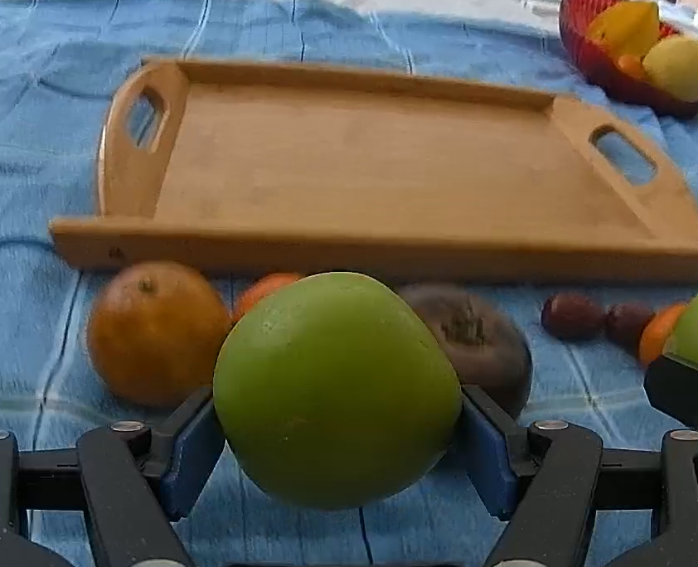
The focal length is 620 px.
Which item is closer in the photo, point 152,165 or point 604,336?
point 604,336

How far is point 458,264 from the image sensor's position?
11.56 inches

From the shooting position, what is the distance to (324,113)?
1.447ft

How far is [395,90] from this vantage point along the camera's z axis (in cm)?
49.1

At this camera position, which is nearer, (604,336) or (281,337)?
(281,337)

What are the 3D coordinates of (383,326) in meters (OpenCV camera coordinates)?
(0.007, 0.009, 0.131)

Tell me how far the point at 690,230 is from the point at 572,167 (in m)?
0.111

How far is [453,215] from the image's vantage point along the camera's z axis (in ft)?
1.135

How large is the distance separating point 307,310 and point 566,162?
1.166 feet

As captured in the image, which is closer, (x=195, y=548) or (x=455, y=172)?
(x=195, y=548)

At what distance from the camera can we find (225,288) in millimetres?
276

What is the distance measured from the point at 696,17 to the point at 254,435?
171.7 cm

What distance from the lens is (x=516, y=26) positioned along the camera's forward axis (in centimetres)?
74.9

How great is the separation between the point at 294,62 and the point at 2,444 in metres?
0.438

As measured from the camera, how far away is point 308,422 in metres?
0.124

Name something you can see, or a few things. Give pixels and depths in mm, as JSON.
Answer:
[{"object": "green apple", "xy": [337, 386], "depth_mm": 124}, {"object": "dark brown fruit", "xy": [470, 341], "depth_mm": 207}, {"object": "empty wooden tray", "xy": [379, 165], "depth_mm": 383}]

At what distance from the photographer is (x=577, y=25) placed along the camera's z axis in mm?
660

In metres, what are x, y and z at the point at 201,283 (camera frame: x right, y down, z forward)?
(-0.053, 0.000, 0.220)
